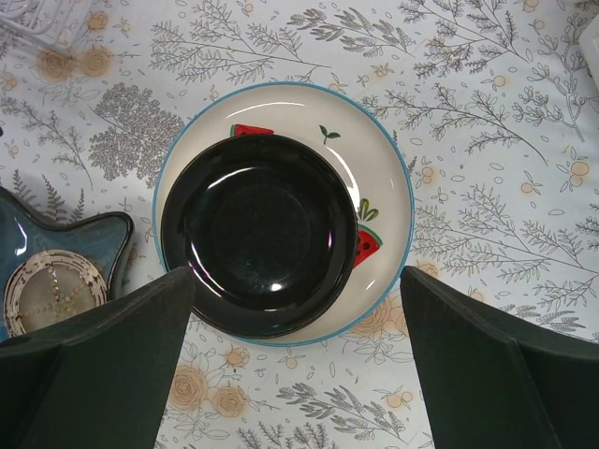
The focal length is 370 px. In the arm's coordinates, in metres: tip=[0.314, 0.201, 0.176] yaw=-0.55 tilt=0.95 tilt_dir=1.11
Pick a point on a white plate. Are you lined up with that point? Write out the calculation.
White plate: at (306, 112)
Going straight down, the gripper lands at: (320, 266)
Offset right in the image ≈ -0.012 m
Offset up in the image ≈ 0.121 m
Image right, in the arm's axes = (cos(yaw), sin(yaw)) = (cos(-0.55), sin(-0.55)) = (0.853, -0.523)
Image up, in the arm's axes = (-sin(yaw), cos(yaw)) = (0.523, 0.853)
Move = offset right × image right + offset up × image up = -0.012 × (0.853, -0.523) + 0.121 × (0.523, 0.853) = (0.053, 0.109) m
Goal = tip + move = (0.314, 0.201) + (0.053, 0.109) = (0.367, 0.310) m
Length of the move = √(0.053² + 0.109²) = 0.121 m
Lined up (within 0.02 m)? 0.121 ≥ 0.02, so no
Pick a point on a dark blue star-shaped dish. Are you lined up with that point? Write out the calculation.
Dark blue star-shaped dish: at (100, 238)
Going straight down, the gripper lands at: (320, 266)
Offset right in the image ≈ -0.187 m
Offset up in the image ≈ 0.022 m
Image right, in the arm's axes = (cos(yaw), sin(yaw)) = (cos(-0.55), sin(-0.55)) = (0.853, -0.523)
Image up, in the arm's axes = (-sin(yaw), cos(yaw)) = (0.523, 0.853)
Move = offset right × image right + offset up × image up = -0.187 × (0.853, -0.523) + 0.022 × (0.523, 0.853) = (-0.148, 0.117) m
Goal = tip + move = (0.314, 0.201) + (-0.148, 0.117) = (0.166, 0.318) m
Length of the move = √((-0.148)² + 0.117²) = 0.189 m
Lined up (within 0.02 m)? 0.189 ≥ 0.02, so no
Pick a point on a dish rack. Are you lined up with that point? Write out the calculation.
Dish rack: at (49, 22)
Going straight down, the gripper lands at: (320, 266)
Offset right in the image ≈ -0.261 m
Offset up in the image ≈ 0.229 m
Image right, in the arm's axes = (cos(yaw), sin(yaw)) = (cos(-0.55), sin(-0.55)) = (0.853, -0.523)
Image up, in the arm's axes = (-sin(yaw), cos(yaw)) = (0.523, 0.853)
Move = offset right × image right + offset up × image up = -0.261 × (0.853, -0.523) + 0.229 × (0.523, 0.853) = (-0.103, 0.332) m
Goal = tip + move = (0.314, 0.201) + (-0.103, 0.332) = (0.211, 0.533) m
Length of the move = √((-0.103)² + 0.332²) = 0.348 m
Lined up (within 0.02 m)? 0.348 ≥ 0.02, so no
